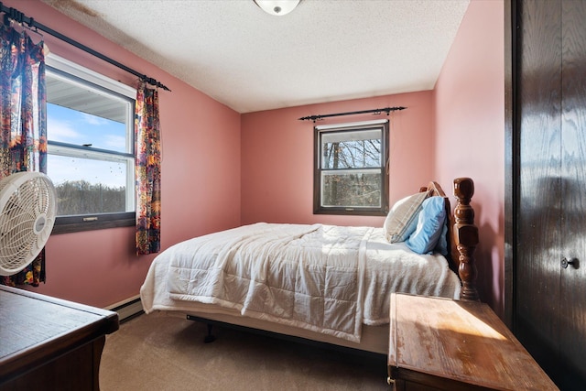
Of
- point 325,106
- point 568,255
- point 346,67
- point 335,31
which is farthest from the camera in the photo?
point 325,106

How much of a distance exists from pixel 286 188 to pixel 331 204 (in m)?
0.75

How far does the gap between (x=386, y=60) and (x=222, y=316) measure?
2782mm

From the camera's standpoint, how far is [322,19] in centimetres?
190

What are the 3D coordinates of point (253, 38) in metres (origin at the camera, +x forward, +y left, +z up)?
(2.13, 0.35, 1.38)

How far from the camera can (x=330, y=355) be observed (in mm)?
1760

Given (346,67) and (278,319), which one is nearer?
(278,319)

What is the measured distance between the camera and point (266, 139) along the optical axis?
12.9 feet

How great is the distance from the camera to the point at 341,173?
3.59 m

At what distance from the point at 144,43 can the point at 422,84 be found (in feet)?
10.0

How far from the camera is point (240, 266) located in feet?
5.50

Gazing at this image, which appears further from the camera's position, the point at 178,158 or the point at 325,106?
the point at 325,106

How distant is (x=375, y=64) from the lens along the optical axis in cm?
257

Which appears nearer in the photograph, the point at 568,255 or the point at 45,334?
the point at 45,334

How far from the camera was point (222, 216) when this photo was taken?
3699mm

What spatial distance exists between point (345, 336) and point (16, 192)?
164cm

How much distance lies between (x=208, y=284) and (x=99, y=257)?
117 cm

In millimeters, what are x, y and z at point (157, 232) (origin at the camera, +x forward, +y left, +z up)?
(2469, 1365, -370)

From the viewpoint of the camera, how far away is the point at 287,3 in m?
1.70

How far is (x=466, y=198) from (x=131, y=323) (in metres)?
2.73

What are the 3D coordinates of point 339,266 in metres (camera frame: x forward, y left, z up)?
(1.51, -0.29, -0.44)

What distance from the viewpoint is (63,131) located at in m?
1.93

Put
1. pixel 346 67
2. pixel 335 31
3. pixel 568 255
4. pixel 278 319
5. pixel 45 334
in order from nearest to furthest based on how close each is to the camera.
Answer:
pixel 45 334 → pixel 568 255 → pixel 278 319 → pixel 335 31 → pixel 346 67
